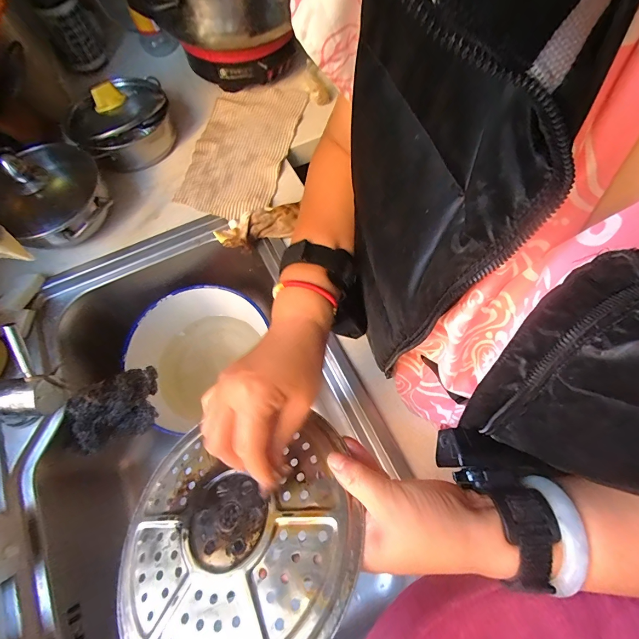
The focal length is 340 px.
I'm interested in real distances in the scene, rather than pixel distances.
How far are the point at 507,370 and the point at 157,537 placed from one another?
293mm

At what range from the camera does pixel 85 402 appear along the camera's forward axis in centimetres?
44.8

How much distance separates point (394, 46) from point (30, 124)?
705mm

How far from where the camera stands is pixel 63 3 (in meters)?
0.64

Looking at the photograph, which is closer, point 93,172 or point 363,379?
point 363,379

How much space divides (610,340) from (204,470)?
0.30 metres

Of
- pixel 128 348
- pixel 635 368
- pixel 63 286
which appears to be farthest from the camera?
pixel 128 348

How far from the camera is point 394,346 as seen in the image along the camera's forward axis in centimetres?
26.4

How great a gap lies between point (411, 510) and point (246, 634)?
0.428 feet

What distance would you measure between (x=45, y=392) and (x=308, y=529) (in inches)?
13.01

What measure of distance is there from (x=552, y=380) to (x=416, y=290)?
8.3 centimetres

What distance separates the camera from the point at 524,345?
17.9 cm

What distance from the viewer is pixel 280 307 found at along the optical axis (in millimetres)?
293

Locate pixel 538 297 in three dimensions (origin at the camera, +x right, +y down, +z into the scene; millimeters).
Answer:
(118, -12, 181)

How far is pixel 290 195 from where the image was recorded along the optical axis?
22.60 inches

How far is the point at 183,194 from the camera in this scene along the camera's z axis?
0.57m

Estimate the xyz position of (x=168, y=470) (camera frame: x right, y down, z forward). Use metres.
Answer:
(-0.140, 0.140, 0.314)

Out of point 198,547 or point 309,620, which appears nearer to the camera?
point 309,620

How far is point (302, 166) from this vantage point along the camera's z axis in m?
0.66

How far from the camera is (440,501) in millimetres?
225

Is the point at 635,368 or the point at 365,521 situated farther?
the point at 365,521

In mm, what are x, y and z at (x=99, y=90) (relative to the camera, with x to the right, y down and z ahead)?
(-341, -354, 524)

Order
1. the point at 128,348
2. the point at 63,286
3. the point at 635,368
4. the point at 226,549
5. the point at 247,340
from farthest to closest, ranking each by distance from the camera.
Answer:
the point at 247,340 > the point at 128,348 > the point at 63,286 > the point at 226,549 > the point at 635,368
